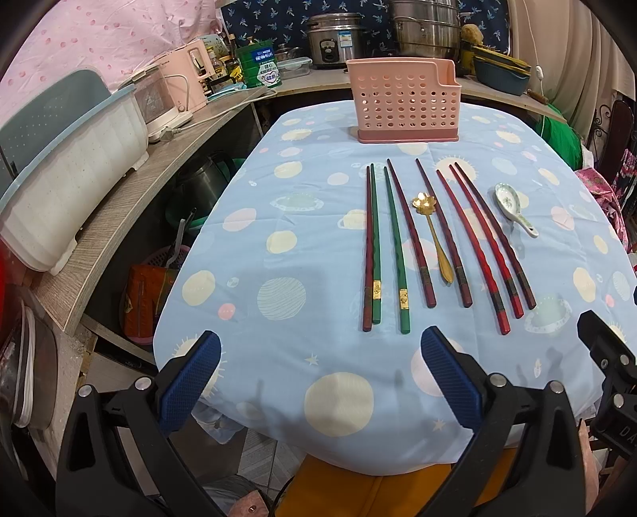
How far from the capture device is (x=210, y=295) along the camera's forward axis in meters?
0.246

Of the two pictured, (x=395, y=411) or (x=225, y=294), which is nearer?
(x=395, y=411)

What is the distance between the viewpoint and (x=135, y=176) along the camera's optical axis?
14.43 inches

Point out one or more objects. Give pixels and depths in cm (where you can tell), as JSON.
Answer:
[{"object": "pink perforated utensil holder", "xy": [403, 102], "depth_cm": 31.3}, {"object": "gold flower-shaped spoon", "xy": [433, 237], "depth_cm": 23.8}, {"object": "wooden counter", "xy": [131, 199], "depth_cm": 30.0}, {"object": "blue patterned cloth", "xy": [311, 239], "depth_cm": 26.8}, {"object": "white ceramic spoon", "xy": [512, 209], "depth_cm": 23.5}, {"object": "white dish box", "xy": [68, 167]}]

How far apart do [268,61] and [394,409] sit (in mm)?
906

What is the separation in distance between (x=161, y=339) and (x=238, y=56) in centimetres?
83.9

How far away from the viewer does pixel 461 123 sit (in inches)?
15.51

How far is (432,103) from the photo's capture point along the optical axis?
305 mm

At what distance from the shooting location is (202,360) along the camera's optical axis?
0.286 feet

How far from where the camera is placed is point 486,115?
1.407ft

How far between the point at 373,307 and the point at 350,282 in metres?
0.034

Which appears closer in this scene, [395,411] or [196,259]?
[395,411]

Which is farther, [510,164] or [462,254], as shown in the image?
[510,164]

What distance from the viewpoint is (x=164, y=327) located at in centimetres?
23.0

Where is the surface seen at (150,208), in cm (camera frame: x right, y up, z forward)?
(-52.7, 15.4, 62.5)

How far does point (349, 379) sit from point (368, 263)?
0.361 ft

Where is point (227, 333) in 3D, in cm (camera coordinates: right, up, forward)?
(-8.7, -7.2, 21.5)

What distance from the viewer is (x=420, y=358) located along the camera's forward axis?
6.64 inches
